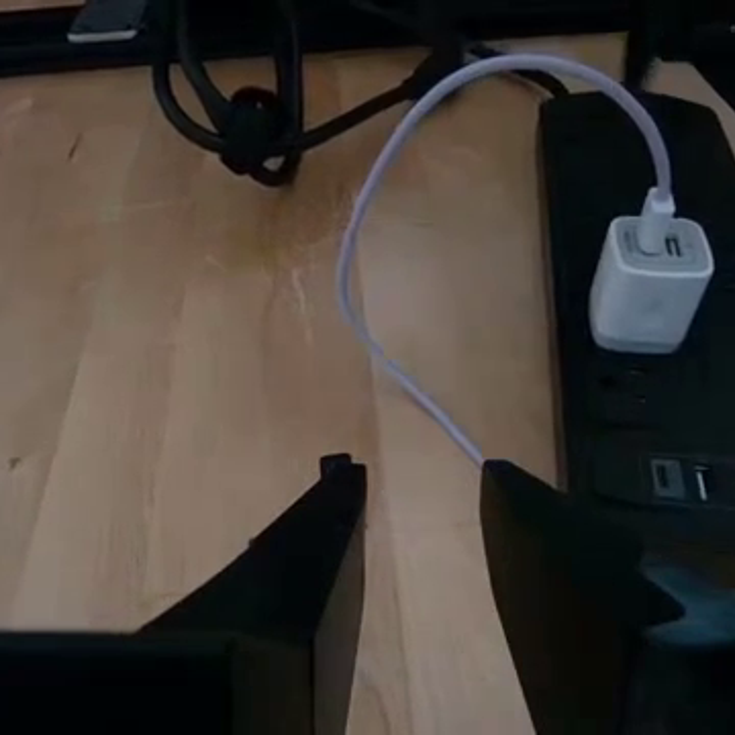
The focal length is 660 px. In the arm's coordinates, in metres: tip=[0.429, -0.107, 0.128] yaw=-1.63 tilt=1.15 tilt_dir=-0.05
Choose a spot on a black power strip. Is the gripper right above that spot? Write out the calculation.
Black power strip: at (711, 350)
Spot straight below the gripper: (396, 734)
Gap right in the image ~ 0.126 m
Gap up in the image ~ 0.126 m
Image right, in the arm's axes = (cos(yaw), sin(yaw)) = (cos(-1.63), sin(-1.63)) = (-0.059, -0.998)
Image up, in the arm's axes = (-sin(yaw), cos(yaw)) = (0.998, -0.059)
Move = gap right * image right + gap up * image up = 0.126 * (-0.059, -0.998) + 0.126 * (0.998, -0.059) = (0.118, -0.133) m
Target = tip + move = (0.429, -0.107) + (0.118, -0.133) = (0.547, -0.240) m
Length of the move = sqrt(0.118**2 + (-0.133)**2) = 0.178 m
Lined up (within 0.02 m)? 0.178 >= 0.02, so no
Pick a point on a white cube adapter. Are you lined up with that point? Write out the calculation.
White cube adapter: at (648, 286)
Spot straight below the gripper: (396, 734)
Gap right in the image ~ 0.092 m
Gap up in the image ~ 0.126 m
Image right, in the arm's axes = (cos(yaw), sin(yaw)) = (cos(-1.63), sin(-1.63)) = (-0.059, -0.998)
Image up, in the arm's axes = (-sin(yaw), cos(yaw)) = (0.998, -0.059)
Move = gap right * image right + gap up * image up = 0.092 * (-0.059, -0.998) + 0.126 * (0.998, -0.059) = (0.120, -0.099) m
Target = tip + move = (0.429, -0.107) + (0.120, -0.099) = (0.549, -0.206) m
Length of the move = sqrt(0.120**2 + (-0.099)**2) = 0.156 m
Lined up (within 0.02 m)? 0.156 >= 0.02, so no
